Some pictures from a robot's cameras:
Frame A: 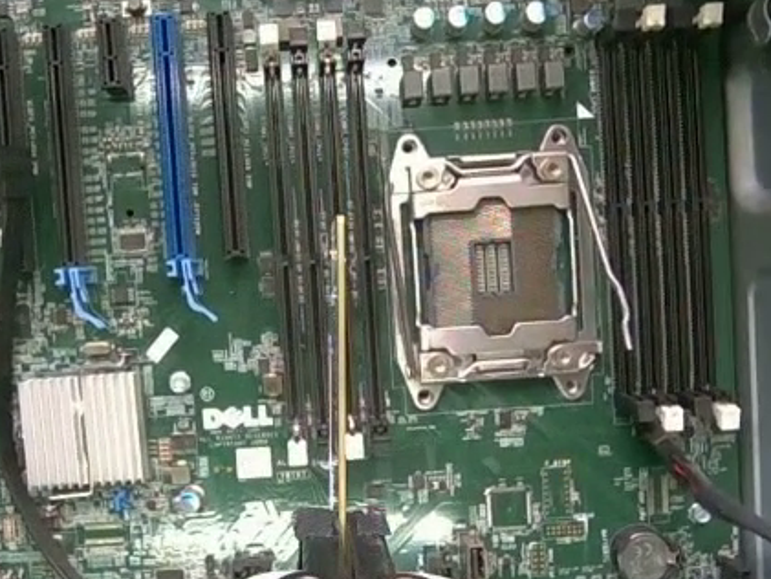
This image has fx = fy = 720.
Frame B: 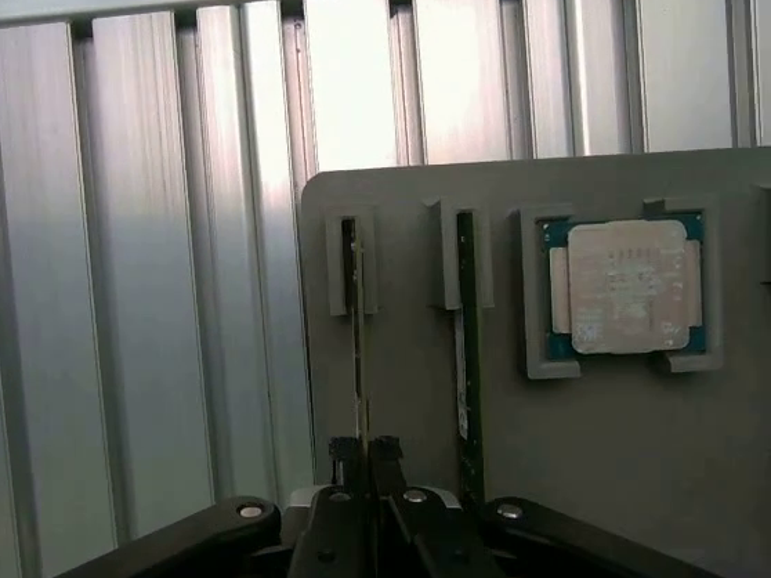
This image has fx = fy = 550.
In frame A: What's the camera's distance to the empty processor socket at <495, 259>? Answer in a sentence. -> That's 10.7 in.
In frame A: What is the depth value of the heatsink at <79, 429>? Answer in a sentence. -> It's 10.7 in away.
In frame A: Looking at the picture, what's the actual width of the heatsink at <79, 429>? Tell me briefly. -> About 1.8 in across.
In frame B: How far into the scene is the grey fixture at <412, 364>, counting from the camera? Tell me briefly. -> Looks like 7.5 in.
